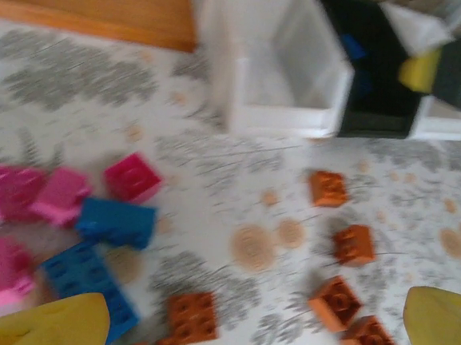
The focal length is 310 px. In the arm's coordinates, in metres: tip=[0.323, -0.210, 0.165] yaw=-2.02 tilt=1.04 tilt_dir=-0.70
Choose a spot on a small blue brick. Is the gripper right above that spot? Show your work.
Small blue brick: at (77, 271)
Going straight down, the gripper lands at: (177, 342)
Gap right in the picture ≈ -0.066 m
Gap up in the picture ≈ 0.038 m
Picture right, in the arm's axes = (cos(yaw), sin(yaw)) = (cos(-2.02), sin(-2.02)) = (-0.434, -0.901)
Picture up, in the arm's axes = (-sin(yaw), cos(yaw)) = (0.901, -0.434)
Move = gap right × picture right + gap up × picture up = -0.066 × (-0.434, -0.901) + 0.038 × (0.901, -0.434) = (0.063, 0.043) m
Goal = tip + move = (0.323, -0.210) + (0.063, 0.043) = (0.386, -0.167) m
Length of the move = √(0.063² + 0.043²) = 0.076 m
Lined up (within 0.02 m)? 0.076 ≥ 0.02, so no
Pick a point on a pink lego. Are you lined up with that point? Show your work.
Pink lego: at (132, 181)
Going straight down, the gripper lands at: (177, 342)
Gap right in the picture ≈ -0.045 m
Gap up in the picture ≈ 0.106 m
Picture right, in the arm's axes = (cos(yaw), sin(yaw)) = (cos(-2.02), sin(-2.02)) = (-0.434, -0.901)
Picture up, in the arm's axes = (-sin(yaw), cos(yaw)) = (0.901, -0.434)
Move = gap right × picture right + gap up × picture up = -0.045 × (-0.434, -0.901) + 0.106 × (0.901, -0.434) = (0.115, -0.005) m
Goal = tip + move = (0.323, -0.210) + (0.115, -0.005) = (0.438, -0.215) m
Length of the move = √(0.115² + (-0.005)²) = 0.115 m
Lined up (within 0.02 m)? 0.115 ≥ 0.02, so no
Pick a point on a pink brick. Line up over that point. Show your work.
Pink brick: at (11, 261)
Going straight down, the gripper lands at: (177, 342)
Gap right in the picture ≈ -0.098 m
Gap up in the picture ≈ 0.037 m
Picture right, in the arm's axes = (cos(yaw), sin(yaw)) = (cos(-2.02), sin(-2.02)) = (-0.434, -0.901)
Picture up, in the arm's axes = (-sin(yaw), cos(yaw)) = (0.901, -0.434)
Move = gap right × picture right + gap up × picture up = -0.098 × (-0.434, -0.901) + 0.037 × (0.901, -0.434) = (0.076, 0.072) m
Goal = tip + move = (0.323, -0.210) + (0.076, 0.072) = (0.399, -0.138) m
Length of the move = √(0.076² + 0.072²) = 0.105 m
Lined up before the move (within 0.02 m)? 0.105 ≥ 0.02, so no
